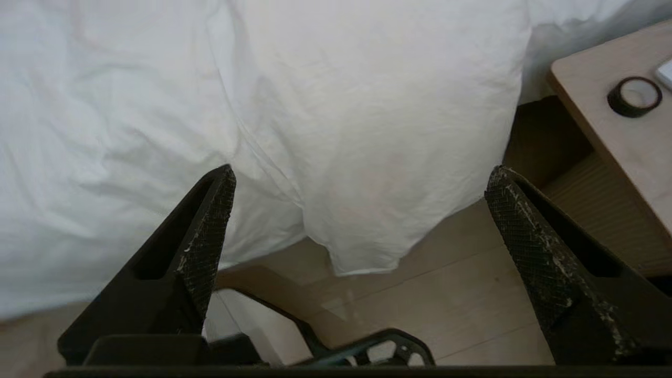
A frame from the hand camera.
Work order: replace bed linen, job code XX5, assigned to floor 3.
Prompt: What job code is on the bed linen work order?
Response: XX5

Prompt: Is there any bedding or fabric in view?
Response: Yes, there is.

Prompt: Looking at this photo, what's the depth of pixel (x=496, y=285) (m)? Roughly is fine. Reply in plain English.
Response: 0.88 metres.

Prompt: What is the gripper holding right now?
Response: Nothing, it's empty.

Prompt: What's the z-distance of the bedside table @ (x=615, y=136) from the camera (m)? Roughly is fine. Reply in plain English.
Response: 0.45 metres or so.

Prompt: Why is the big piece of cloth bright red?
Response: The big piece of cloth is actually white, not red.

Prompt: Determine the additional camera distance of the black tape roll @ (x=634, y=97) over pixel (x=415, y=37). I need it in m. Roughly is fine. Reply in plain English.
Response: Estimated 0.06 metres.

Prompt: Depth of pixel (x=479, y=314) minus depth of pixel (x=376, y=344) (m)? Roughly is fine. Reply in plain English.
Response: Close to 0.45 metres.

